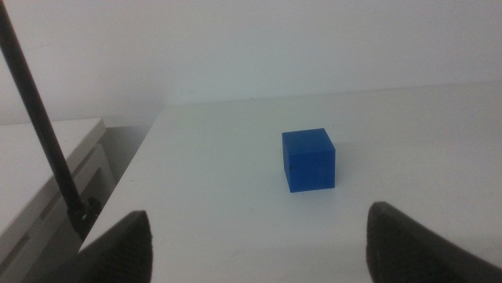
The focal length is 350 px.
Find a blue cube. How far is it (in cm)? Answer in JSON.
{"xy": [307, 145], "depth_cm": 38.3}
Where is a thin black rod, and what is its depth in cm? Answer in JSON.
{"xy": [11, 47], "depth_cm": 38.6}
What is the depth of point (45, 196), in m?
0.471
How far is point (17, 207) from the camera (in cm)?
43.0
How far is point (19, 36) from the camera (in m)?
0.613
